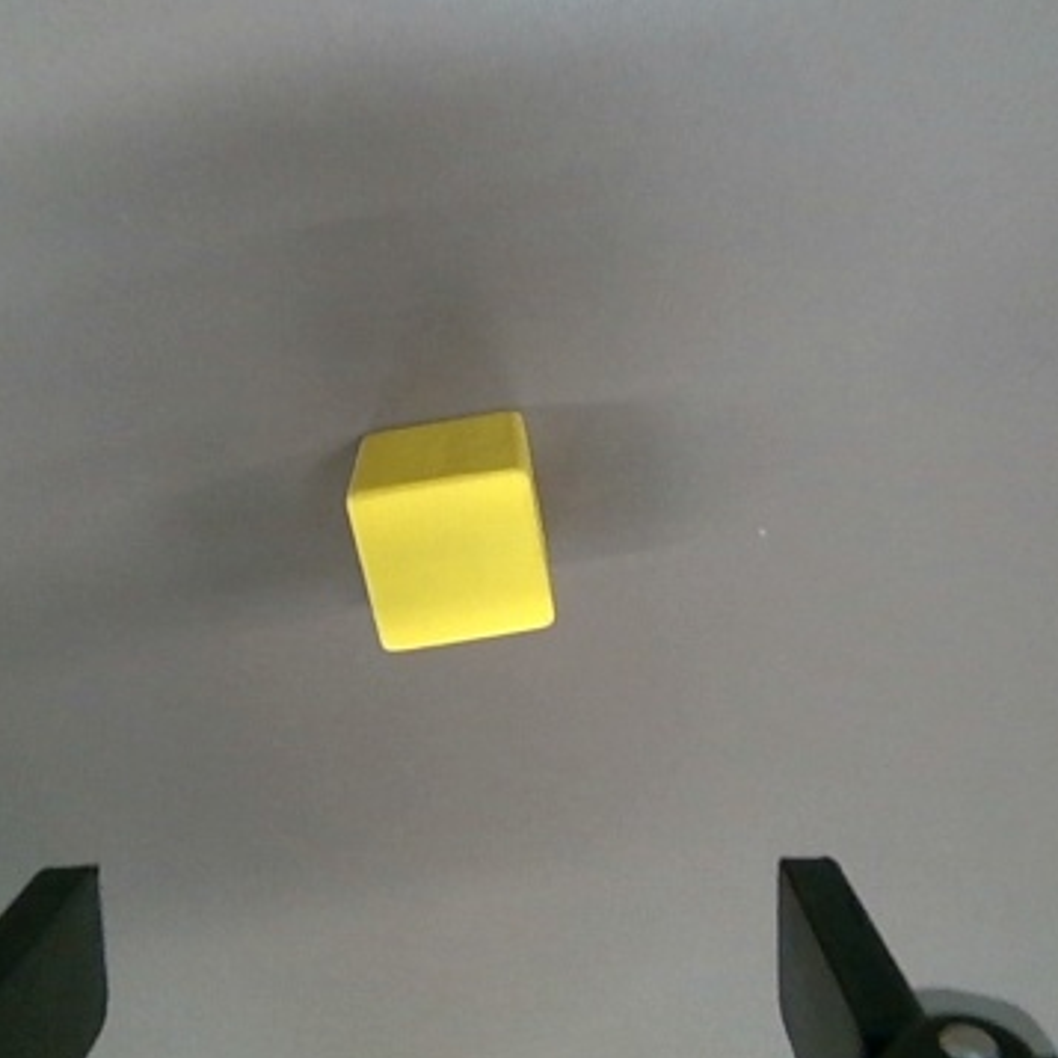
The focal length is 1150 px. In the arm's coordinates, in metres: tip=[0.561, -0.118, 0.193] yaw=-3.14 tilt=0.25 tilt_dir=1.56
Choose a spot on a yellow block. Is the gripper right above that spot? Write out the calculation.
Yellow block: at (446, 520)
Going straight down, the gripper lands at: (471, 477)
Offset right in the image ~ -0.007 m
Offset up in the image ~ -0.011 m
Image right, in the arm's axes = (cos(yaw), sin(yaw)) = (cos(-3.14), sin(-3.14)) = (-1.000, -0.002)
Image up, in the arm's axes = (-sin(yaw), cos(yaw)) = (0.002, -1.000)
Move = offset right * image right + offset up * image up = -0.007 * (-1.000, -0.002) + (-0.011) * (0.002, -1.000) = (0.007, 0.011) m
New position = tip + move = (0.561, -0.118) + (0.007, 0.011) = (0.568, -0.107) m
Distance to move = sqrt(0.007**2 + 0.011**2) = 0.013 m
Lined up (within 0.02 m)? 0.013 < 0.02, so yes
